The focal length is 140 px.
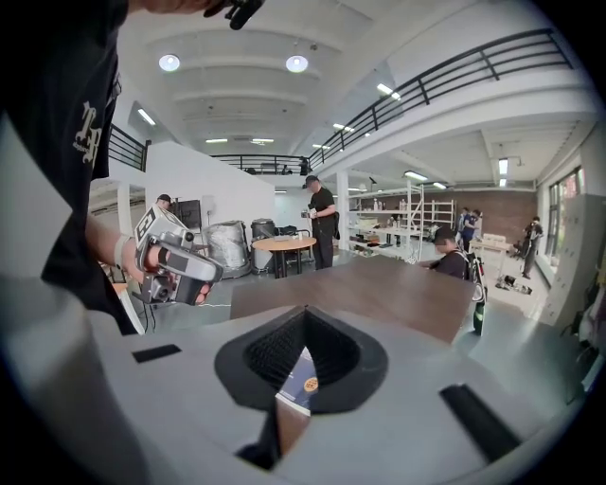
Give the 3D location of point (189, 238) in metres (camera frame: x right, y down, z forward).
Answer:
(-0.217, 0.004, 0.228)

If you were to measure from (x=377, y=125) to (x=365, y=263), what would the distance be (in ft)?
10.988

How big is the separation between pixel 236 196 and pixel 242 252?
202.3cm

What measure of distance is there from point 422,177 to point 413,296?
4.818 meters

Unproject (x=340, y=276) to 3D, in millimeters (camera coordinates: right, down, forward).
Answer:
(222, 250, 862)

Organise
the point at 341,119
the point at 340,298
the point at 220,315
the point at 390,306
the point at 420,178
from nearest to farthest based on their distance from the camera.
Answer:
the point at 390,306, the point at 340,298, the point at 220,315, the point at 420,178, the point at 341,119

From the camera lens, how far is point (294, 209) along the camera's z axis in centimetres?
703.4

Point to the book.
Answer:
(300,381)

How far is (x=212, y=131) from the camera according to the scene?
5779 millimetres

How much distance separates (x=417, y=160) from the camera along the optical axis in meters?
2.988

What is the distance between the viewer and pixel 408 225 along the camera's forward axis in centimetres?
229.1

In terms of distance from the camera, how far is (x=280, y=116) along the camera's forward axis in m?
5.525

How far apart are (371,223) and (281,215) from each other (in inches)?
176.53

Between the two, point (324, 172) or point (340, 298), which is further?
point (324, 172)

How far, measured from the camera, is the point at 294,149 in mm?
7543

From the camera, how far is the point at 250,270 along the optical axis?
111.21 inches

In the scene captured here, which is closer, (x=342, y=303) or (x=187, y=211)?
(x=342, y=303)

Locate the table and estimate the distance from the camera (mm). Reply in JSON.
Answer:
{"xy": [292, 244], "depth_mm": 1979}

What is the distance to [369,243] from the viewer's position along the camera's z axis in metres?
3.433
